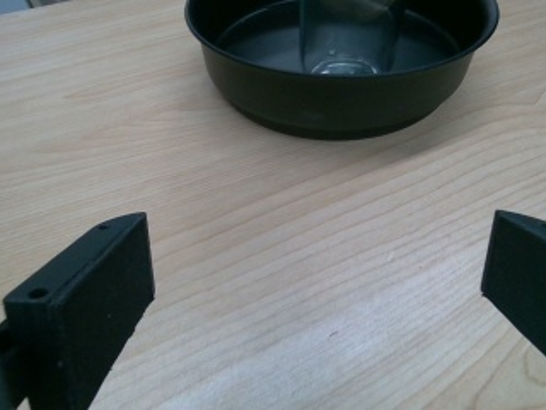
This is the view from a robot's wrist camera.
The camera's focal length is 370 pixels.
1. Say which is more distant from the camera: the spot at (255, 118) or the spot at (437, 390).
The spot at (255, 118)
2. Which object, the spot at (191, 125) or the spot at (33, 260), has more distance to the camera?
The spot at (191, 125)
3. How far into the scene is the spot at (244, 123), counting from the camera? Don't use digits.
Twenty-five centimetres
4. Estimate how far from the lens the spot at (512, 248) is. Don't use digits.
Nine centimetres
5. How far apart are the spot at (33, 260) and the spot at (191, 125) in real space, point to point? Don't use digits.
Twelve centimetres
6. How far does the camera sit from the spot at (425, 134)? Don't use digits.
Twenty-three centimetres
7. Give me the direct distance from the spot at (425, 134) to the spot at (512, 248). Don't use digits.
Sixteen centimetres
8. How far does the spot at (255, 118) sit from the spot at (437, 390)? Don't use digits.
Eighteen centimetres
